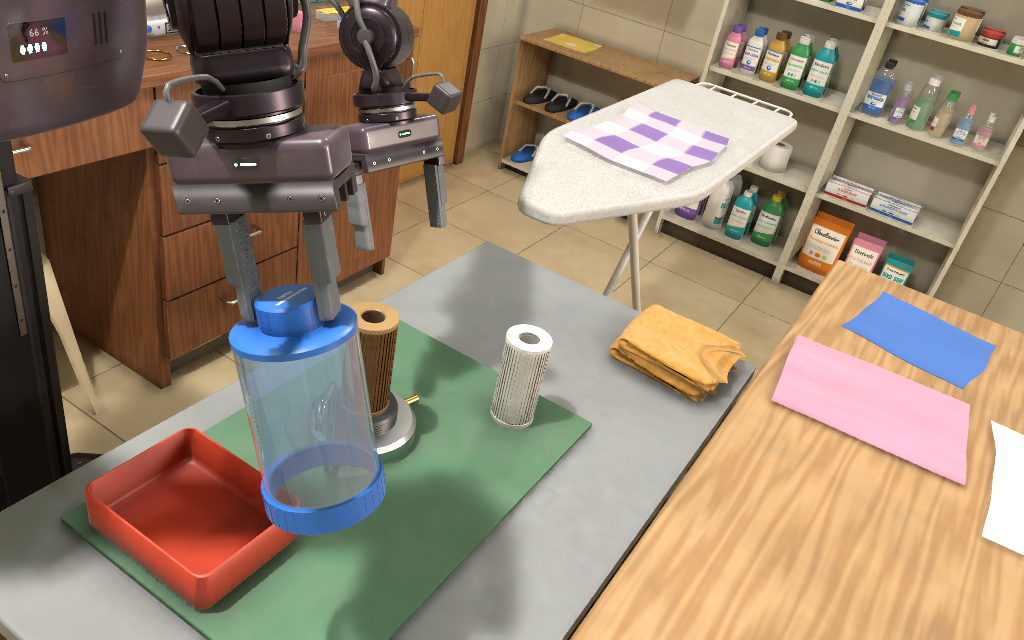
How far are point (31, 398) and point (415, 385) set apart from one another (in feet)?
2.17

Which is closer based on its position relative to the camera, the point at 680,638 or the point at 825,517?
the point at 680,638

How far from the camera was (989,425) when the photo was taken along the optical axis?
1.29 m

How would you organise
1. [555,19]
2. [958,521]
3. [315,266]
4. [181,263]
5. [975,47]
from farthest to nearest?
[555,19], [975,47], [181,263], [958,521], [315,266]

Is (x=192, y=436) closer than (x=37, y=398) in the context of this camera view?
Yes

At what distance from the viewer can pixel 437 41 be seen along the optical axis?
10.799 feet

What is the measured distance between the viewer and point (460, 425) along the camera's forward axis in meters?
1.05

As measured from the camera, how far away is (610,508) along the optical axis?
983mm

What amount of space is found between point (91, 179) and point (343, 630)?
5.273 ft

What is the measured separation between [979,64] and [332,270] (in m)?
3.08

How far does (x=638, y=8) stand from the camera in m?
3.51

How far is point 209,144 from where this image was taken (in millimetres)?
524

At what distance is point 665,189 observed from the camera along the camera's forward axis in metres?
1.65

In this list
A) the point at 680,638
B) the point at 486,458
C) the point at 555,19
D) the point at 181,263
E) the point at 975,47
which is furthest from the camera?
the point at 555,19

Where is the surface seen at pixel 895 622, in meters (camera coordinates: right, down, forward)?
(0.427, 0.337, 0.915)

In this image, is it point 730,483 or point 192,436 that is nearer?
point 192,436

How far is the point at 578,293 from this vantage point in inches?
55.04

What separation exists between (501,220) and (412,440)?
2468 mm

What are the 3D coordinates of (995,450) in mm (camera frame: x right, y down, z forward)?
(725, 196, 1232)

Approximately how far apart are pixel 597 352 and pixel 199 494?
0.62 m

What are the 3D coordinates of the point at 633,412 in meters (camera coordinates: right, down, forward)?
(0.170, 0.129, 1.149)

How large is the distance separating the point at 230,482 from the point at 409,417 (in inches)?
8.69

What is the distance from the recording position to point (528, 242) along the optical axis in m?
3.28
